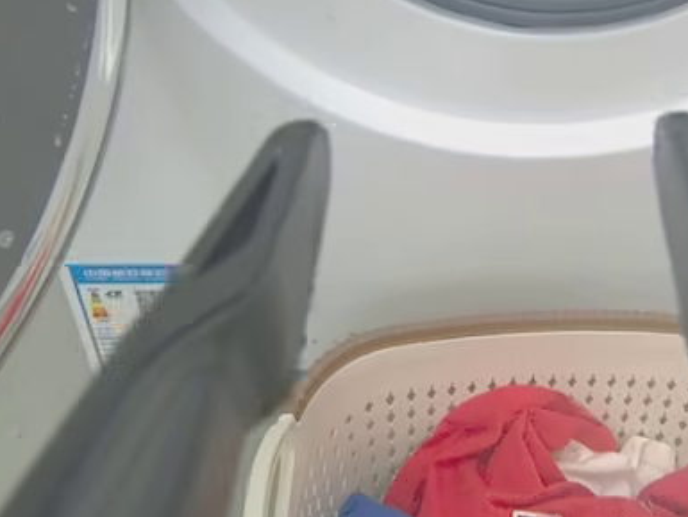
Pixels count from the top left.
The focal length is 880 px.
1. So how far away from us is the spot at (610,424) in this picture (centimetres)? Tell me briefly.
I'd say 59 centimeters.
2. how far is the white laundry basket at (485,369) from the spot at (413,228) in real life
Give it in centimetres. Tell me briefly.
About 10 centimeters.
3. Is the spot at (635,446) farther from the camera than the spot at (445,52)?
yes
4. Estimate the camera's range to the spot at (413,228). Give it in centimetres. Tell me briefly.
I'd say 57 centimeters.
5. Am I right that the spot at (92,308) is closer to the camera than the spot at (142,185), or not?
no
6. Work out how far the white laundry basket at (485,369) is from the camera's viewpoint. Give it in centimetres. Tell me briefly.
About 56 centimeters.
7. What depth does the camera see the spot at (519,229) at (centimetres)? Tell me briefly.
56 centimeters or so.
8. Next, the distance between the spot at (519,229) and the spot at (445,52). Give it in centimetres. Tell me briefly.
That's roughly 13 centimeters.
